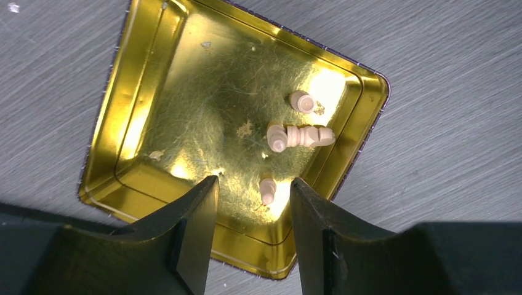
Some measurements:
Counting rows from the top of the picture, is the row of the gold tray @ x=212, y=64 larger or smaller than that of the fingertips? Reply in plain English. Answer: The row number is smaller for the gold tray @ x=212, y=64.
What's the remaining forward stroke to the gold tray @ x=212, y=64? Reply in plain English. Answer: Counting only the direction the gripper points, the gold tray @ x=212, y=64 is ahead of the jaw tips by 4.2 inches.
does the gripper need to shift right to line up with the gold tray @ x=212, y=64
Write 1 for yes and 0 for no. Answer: 0
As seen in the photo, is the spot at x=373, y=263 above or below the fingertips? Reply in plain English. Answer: The spot at x=373, y=263 appears below the fingertips in the photo.
